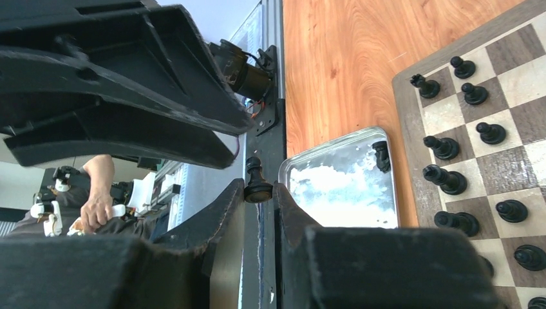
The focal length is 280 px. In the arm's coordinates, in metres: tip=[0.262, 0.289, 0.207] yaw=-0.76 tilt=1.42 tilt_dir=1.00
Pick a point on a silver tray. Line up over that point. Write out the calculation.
Silver tray: pixel (342, 190)
Going straight down, the gripper lands at: (412, 226)
Offset right in the picture ≈ -0.086 m
Offset up in the picture ≈ 0.060 m
Picture right, in the arm's axes = (cos(yaw), sin(yaw)) = (cos(-0.76), sin(-0.76)) = (0.725, -0.689)
Picture up, in the arm's axes = (-sin(yaw), cos(yaw)) = (0.689, 0.725)
Move = offset right × picture right + offset up × picture up = -0.086 × (0.725, -0.689) + 0.060 × (0.689, 0.725) = (-0.021, 0.103) m
Target = tip + move = (0.262, 0.289) + (-0.021, 0.103) = (0.241, 0.392) m
Length of the move = √((-0.021)² + 0.103²) = 0.105 m
Already lined up (within 0.02 m)? 0.105 ≥ 0.02, so no
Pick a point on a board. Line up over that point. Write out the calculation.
Board: pixel (503, 167)
Going straight down, the gripper lands at: (412, 226)
Offset right in the picture ≈ 0.078 m
Offset up in the picture ≈ 0.030 m
Picture right, in the arm's axes = (cos(yaw), sin(yaw)) = (cos(-0.76), sin(-0.76)) = (0.725, -0.689)
Picture up, in the arm's axes = (-sin(yaw), cos(yaw)) = (0.689, 0.725)
Move = offset right × picture right + offset up × picture up = 0.078 × (0.725, -0.689) + 0.030 × (0.689, 0.725) = (0.077, -0.032) m
Target = tip + move = (0.262, 0.289) + (0.077, -0.032) = (0.339, 0.257) m
Length of the move = √(0.077² + (-0.032)²) = 0.083 m
Already lined up (within 0.02 m)? 0.083 ≥ 0.02, so no
